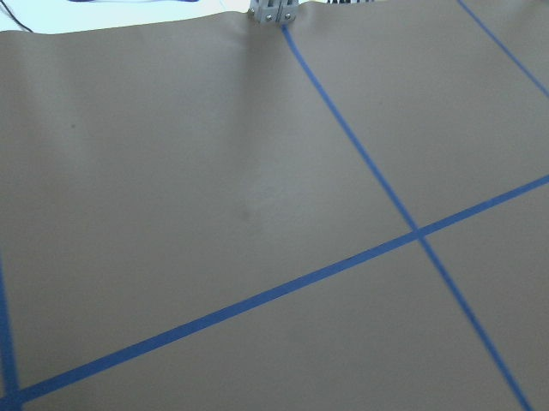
Question: Is the distance from the camera to the spot at pixel (169, 209) greater than the distance to the spot at pixel (80, 280)?
A. Yes B. No
Answer: A

Question: Determine whether the spot at pixel (260, 271) is positioned farther from the camera than the spot at pixel (225, 46).
A. Yes B. No
Answer: B

Question: Estimate, in the real 3D scene, the distance from the spot at pixel (419, 318) to the spot at pixel (169, 209).
A. 27.0 cm B. 44.4 cm
Answer: A

Question: what is distance of the spot at pixel (194, 397) to the camera
A. 10.8 cm B. 18.5 cm C. 54.2 cm D. 31.7 cm
Answer: D

